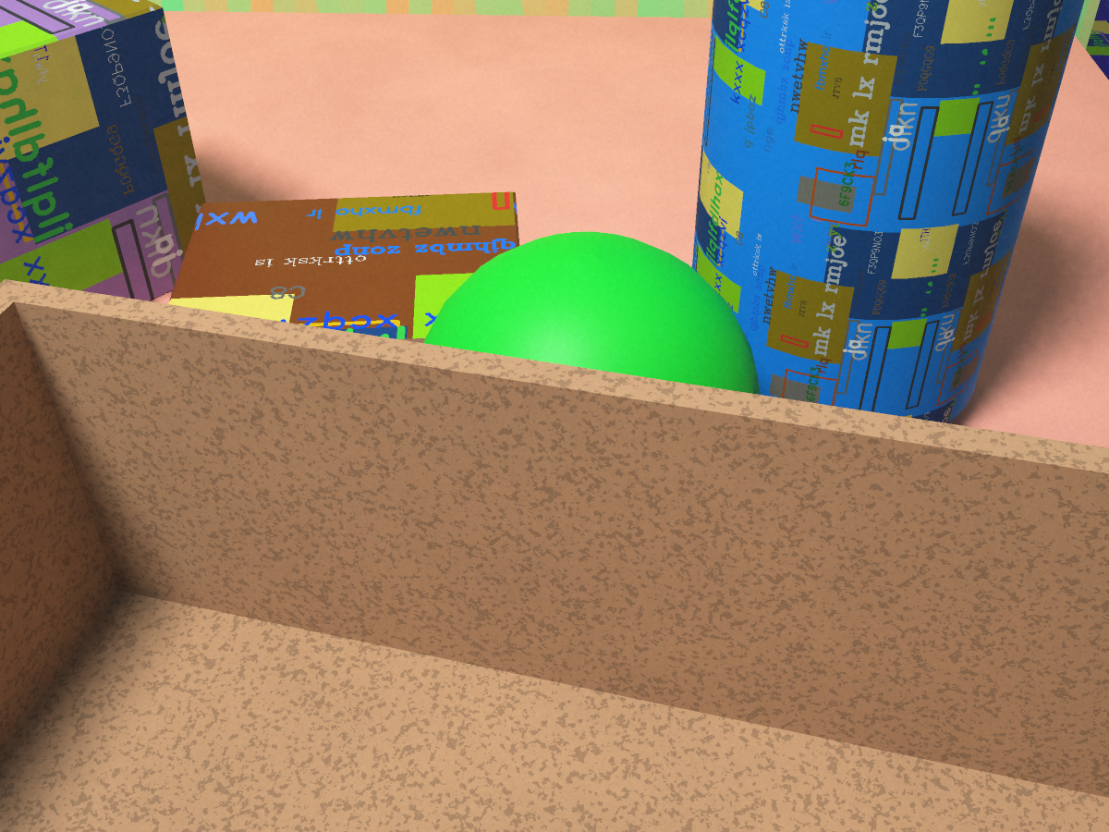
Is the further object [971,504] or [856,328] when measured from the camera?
[856,328]

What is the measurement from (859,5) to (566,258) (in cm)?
6.9

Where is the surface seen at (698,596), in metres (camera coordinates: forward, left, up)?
(0.199, -0.024, -0.031)

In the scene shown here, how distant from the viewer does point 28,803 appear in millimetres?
204

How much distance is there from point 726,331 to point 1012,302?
148mm

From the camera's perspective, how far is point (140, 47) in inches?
11.66

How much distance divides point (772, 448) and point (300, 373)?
76 mm

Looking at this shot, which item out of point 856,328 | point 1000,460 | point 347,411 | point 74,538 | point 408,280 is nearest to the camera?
point 1000,460

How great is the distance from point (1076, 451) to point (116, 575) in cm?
18.2

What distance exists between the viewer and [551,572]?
0.205 m

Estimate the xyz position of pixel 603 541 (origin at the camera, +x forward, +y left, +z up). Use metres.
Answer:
(0.196, -0.008, -0.021)

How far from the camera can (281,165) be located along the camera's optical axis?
0.396 meters

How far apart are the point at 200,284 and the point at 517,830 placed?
0.518ft

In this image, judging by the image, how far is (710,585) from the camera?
196 millimetres

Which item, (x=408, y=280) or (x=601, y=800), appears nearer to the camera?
(x=601, y=800)

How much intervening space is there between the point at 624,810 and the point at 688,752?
17 mm

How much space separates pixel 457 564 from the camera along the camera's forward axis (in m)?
0.210

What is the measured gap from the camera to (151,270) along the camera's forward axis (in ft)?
1.074

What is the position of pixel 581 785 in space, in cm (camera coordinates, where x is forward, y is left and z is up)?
(20.7, -0.5, -6.5)

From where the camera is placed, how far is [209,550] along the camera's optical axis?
226 millimetres

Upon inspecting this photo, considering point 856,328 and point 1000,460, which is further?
point 856,328

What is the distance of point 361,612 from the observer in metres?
0.226

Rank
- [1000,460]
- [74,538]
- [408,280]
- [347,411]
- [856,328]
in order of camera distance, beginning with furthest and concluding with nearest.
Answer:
[408,280] → [856,328] → [74,538] → [347,411] → [1000,460]
